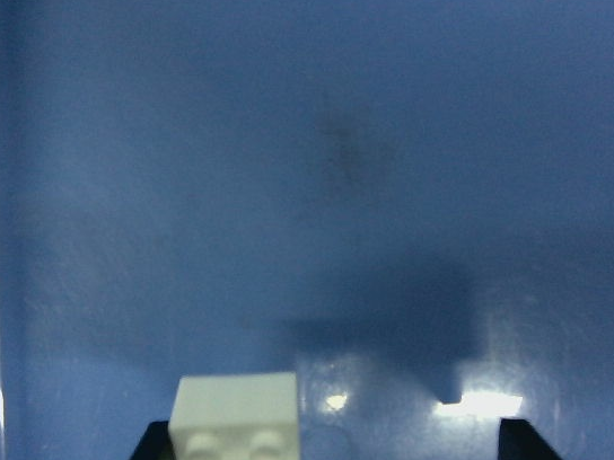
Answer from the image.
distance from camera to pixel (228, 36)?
0.161m or so.
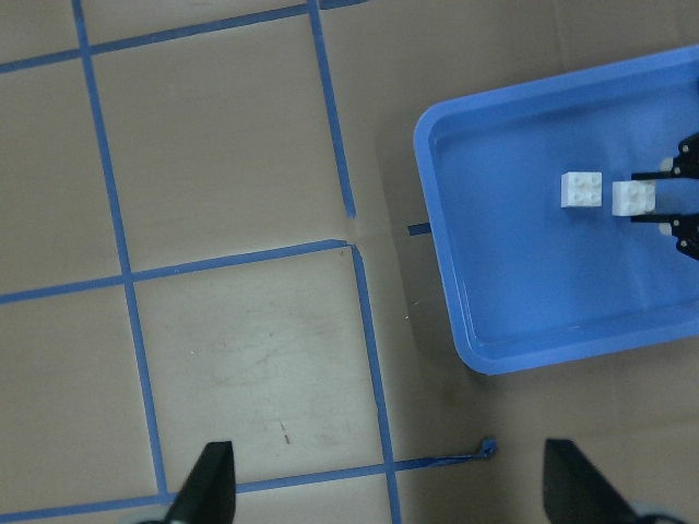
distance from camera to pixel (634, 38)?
0.519m or so.
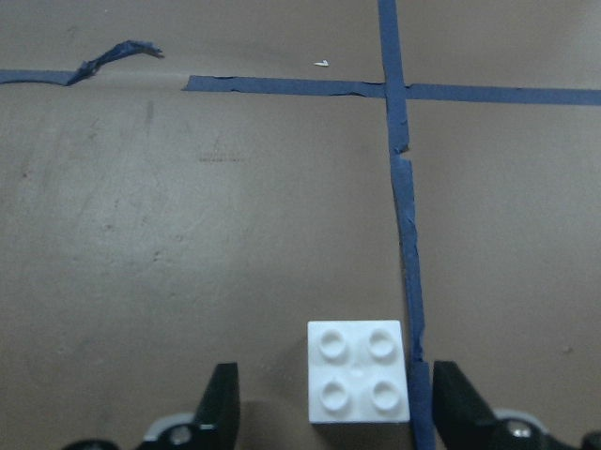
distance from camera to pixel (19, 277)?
0.175m or so.
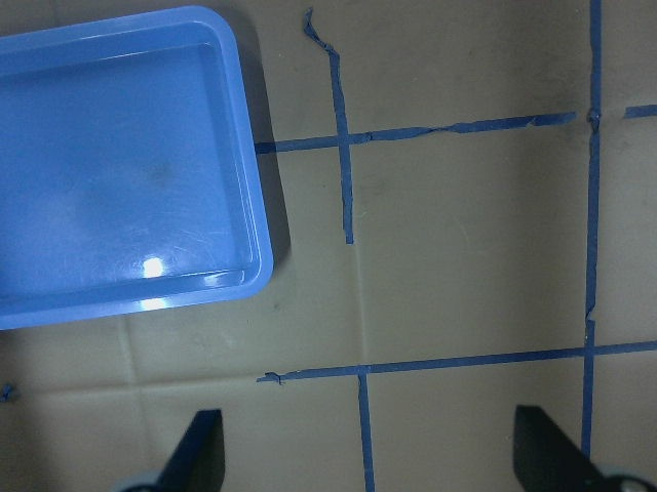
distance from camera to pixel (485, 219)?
0.469m or so.
